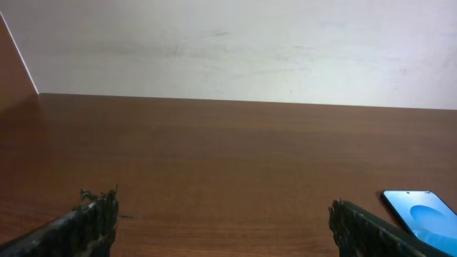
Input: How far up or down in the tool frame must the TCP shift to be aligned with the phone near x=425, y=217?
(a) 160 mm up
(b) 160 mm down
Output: (b) 160 mm down
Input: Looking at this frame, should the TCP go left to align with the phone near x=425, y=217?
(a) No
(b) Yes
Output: (a) No
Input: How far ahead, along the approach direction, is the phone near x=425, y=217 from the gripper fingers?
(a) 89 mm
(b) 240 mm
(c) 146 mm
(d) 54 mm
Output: (c) 146 mm
